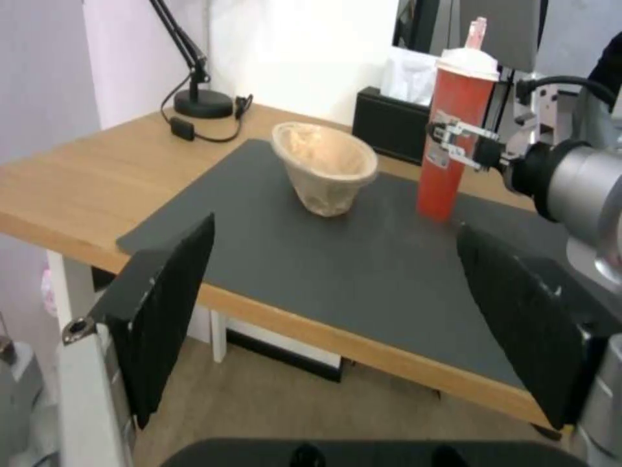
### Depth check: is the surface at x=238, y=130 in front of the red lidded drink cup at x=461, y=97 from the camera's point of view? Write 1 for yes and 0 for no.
0

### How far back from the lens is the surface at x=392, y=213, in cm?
50.4 centimetres

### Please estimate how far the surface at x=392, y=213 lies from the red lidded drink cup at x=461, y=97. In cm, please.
15.7 centimetres

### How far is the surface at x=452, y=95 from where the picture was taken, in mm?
436 millimetres

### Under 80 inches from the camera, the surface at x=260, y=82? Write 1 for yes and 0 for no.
1

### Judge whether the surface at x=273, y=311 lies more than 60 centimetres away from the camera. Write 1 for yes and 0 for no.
0

